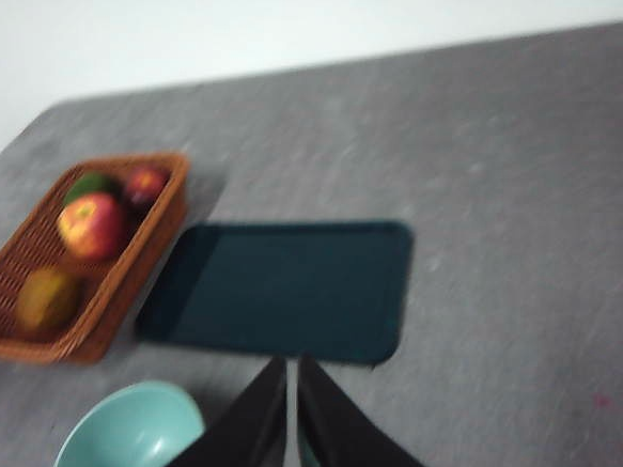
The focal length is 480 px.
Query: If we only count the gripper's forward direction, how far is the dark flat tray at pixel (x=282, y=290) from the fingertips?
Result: Approx. 322 millimetres
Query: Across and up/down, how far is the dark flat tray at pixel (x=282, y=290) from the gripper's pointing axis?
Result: Left: 7 millimetres, down: 132 millimetres
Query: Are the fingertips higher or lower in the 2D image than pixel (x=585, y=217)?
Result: Lower
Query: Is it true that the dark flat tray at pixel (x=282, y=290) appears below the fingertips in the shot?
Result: No
